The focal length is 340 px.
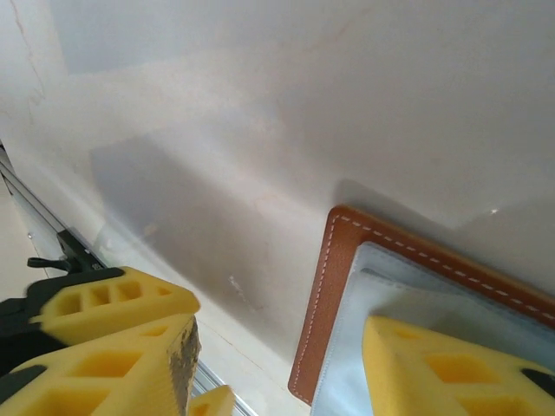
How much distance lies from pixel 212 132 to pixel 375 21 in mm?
70

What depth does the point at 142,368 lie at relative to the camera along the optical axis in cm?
6.3

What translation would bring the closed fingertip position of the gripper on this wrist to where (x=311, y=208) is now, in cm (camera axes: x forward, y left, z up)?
(1.4, -1.0, 3.4)

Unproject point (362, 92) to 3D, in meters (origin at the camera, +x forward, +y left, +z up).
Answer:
(0.081, -0.021, 0.028)

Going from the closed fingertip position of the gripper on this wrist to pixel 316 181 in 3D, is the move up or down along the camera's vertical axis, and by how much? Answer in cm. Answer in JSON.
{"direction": "up", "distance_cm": 4.2}

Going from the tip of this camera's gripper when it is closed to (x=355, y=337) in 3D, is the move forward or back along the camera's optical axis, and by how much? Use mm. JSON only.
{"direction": "forward", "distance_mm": 18}

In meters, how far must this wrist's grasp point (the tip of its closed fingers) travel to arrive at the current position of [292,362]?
0.076

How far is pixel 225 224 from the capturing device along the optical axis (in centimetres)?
14.6

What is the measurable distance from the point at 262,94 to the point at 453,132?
55 mm

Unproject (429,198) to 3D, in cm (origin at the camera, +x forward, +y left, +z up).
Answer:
(8.1, -3.7, 0.2)

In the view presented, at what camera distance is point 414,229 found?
87 millimetres

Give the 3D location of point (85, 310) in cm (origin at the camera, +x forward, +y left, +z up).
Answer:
(14.3, 8.1, -4.4)

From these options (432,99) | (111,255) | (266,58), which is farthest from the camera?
(111,255)

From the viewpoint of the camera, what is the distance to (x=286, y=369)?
165mm

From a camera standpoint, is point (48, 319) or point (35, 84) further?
point (35, 84)

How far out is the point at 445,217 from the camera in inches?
3.17

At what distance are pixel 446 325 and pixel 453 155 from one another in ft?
0.150

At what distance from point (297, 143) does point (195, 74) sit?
47 millimetres

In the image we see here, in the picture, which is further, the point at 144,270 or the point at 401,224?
the point at 144,270

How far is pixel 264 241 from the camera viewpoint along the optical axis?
132 mm

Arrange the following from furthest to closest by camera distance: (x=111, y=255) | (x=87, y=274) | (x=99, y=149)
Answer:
(x=111, y=255) → (x=99, y=149) → (x=87, y=274)

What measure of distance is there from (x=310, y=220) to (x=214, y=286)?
88 mm

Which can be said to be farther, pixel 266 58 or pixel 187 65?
pixel 187 65

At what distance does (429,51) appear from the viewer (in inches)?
2.68

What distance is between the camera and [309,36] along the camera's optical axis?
84 mm

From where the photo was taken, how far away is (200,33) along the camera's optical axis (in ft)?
0.355

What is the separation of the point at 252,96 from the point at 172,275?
0.477 ft
